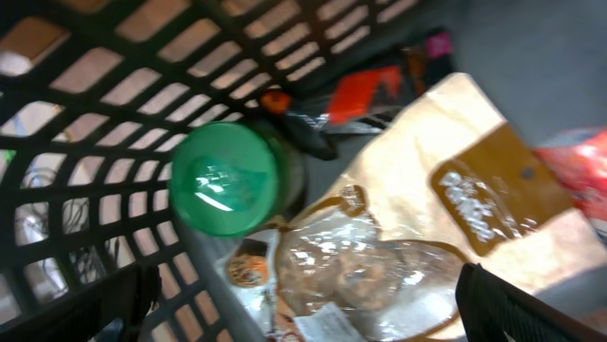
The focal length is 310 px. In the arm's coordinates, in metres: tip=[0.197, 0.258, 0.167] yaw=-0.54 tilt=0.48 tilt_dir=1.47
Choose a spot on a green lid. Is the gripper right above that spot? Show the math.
Green lid: at (224, 177)
Going straight down, the gripper lands at: (342, 215)
Error right in the picture ~ -0.058 m
Error up in the picture ~ 0.029 m
Picture right, in the arm's axes = (cos(yaw), sin(yaw)) = (cos(-0.54), sin(-0.54)) = (0.858, -0.514)
Picture up, in the arm's axes = (-sin(yaw), cos(yaw)) = (0.514, 0.858)
Move = error right * picture right + error up * picture up = -0.058 * (0.858, -0.514) + 0.029 * (0.514, 0.858) = (-0.035, 0.055) m
Goal = tip + move = (0.197, 0.258) + (-0.035, 0.055) = (0.162, 0.313) m
Length of the move = sqrt((-0.035)**2 + 0.055**2) = 0.065 m
Lined up (within 0.02 m)? 0.065 >= 0.02, so no
